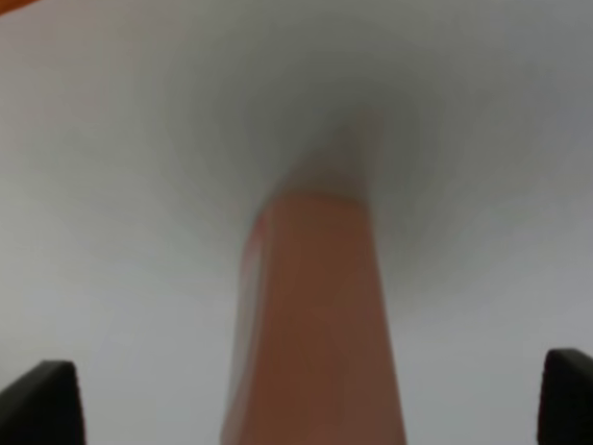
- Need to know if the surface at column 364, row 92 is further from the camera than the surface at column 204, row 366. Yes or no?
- no
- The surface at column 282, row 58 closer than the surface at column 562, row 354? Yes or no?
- no
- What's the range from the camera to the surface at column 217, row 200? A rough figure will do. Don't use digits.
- seventeen centimetres
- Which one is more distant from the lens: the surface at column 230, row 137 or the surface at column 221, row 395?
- the surface at column 221, row 395
